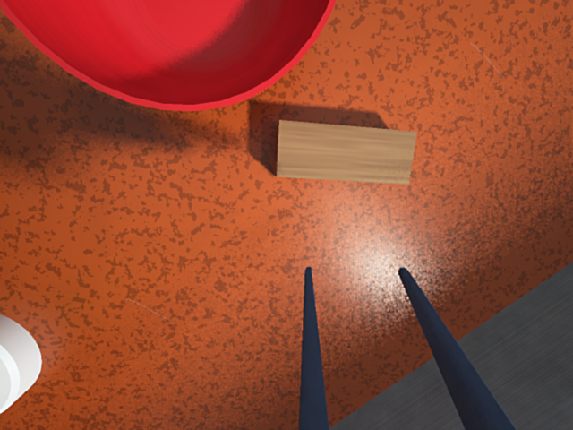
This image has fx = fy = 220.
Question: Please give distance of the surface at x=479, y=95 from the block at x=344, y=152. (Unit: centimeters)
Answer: Looks like 13 cm.

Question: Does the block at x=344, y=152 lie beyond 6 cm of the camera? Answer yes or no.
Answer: Yes

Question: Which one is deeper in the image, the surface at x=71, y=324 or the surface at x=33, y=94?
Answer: The surface at x=71, y=324.

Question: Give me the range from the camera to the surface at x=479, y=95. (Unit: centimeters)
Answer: The camera is 18 cm from the surface at x=479, y=95.

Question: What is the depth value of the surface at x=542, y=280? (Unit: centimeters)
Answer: 22 cm or so.

